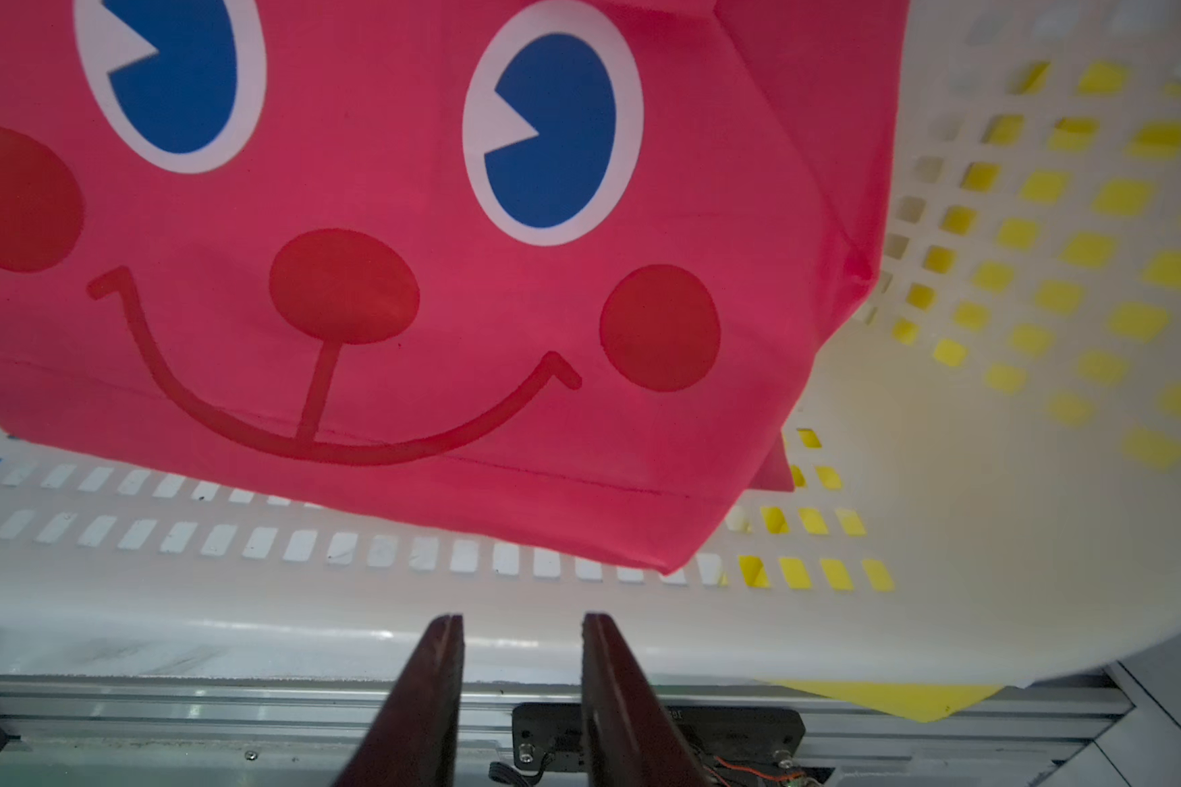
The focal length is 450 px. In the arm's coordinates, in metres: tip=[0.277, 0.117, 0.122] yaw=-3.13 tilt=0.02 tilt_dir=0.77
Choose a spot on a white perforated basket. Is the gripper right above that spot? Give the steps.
White perforated basket: at (28, 555)
Where the gripper would land: (529, 492)
Gap right in the image ≈ -0.123 m
Gap up in the image ≈ 0.001 m
Image right, in the arm's axes = (cos(yaw), sin(yaw)) = (cos(-3.13), sin(-3.13)) = (-1.000, -0.012)
Image up, in the arm's axes = (-sin(yaw), cos(yaw)) = (0.012, -1.000)
Move = gap right * image right + gap up * image up = -0.123 * (-1.000, -0.012) + 0.001 * (0.012, -1.000) = (0.123, 0.000) m
Goal = tip + move = (0.277, 0.117) + (0.123, 0.000) = (0.400, 0.117) m
Distance to move = sqrt(0.123^2 + 0.000^2) = 0.123 m
Lined up (within 0.02 m)? 0.123 >= 0.02, so no
